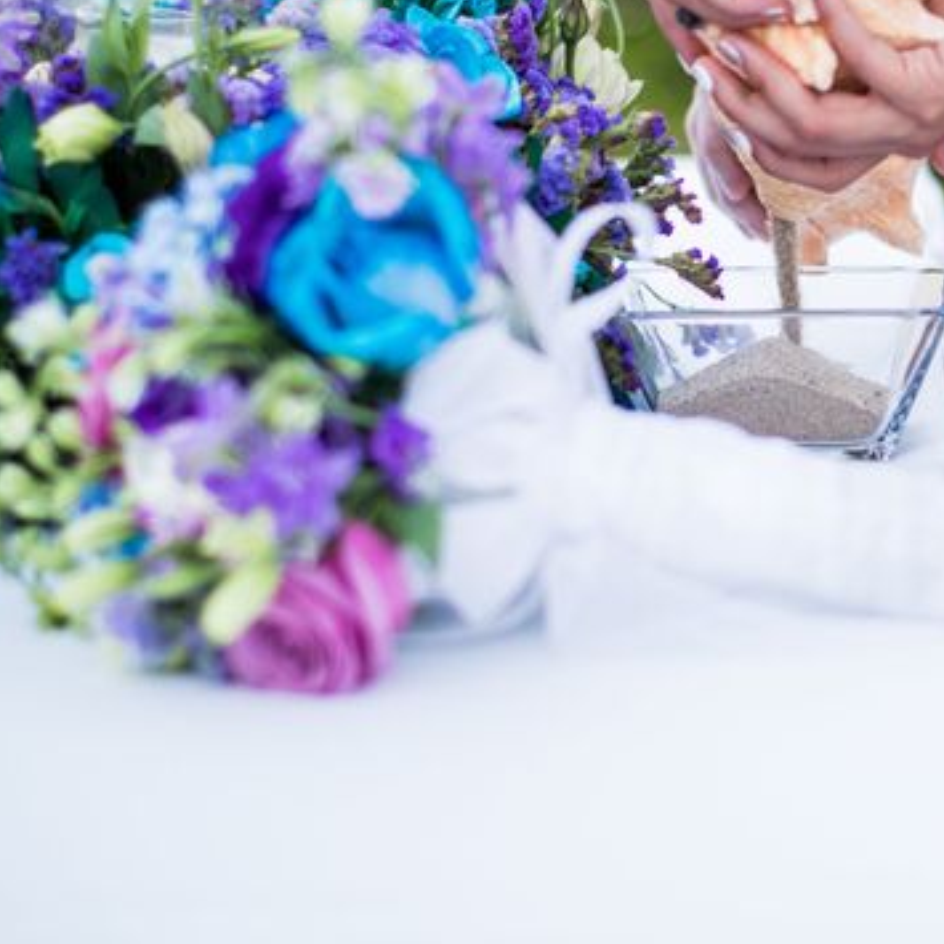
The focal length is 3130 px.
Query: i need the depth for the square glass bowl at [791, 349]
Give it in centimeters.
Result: 144.8cm
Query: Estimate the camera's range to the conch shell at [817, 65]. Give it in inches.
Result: 57.2in
